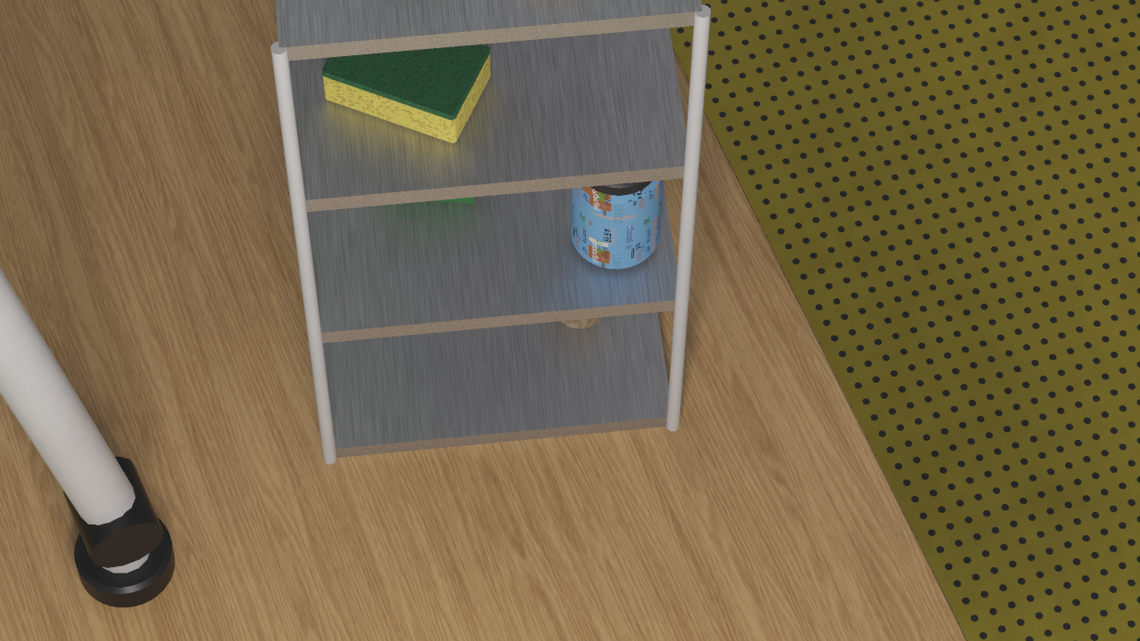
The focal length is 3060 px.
How far from the camera would you say the sponge at (412, 86) is (meters)? Number only.
2.37
How far is the surface at (505, 250) to the sponge at (412, 86) (meters)? Number only.
0.25
what depth is the surface at (505, 250) at
Give it in meters. Number only.
2.57
In this picture, how far from the camera is the surface at (682, 55) (meters)? Number only.
3.86
Less than 1 m from the camera: is that where the surface at (525, 293) is?
No
How much distance separates the camera from the surface at (454, 631) (meters)? Number only.
2.62
How far does the surface at (454, 631) sit from the surface at (525, 293) (meters)? Number only.
0.30
What's the depth to the surface at (349, 403) (meters)? Number only.
2.72
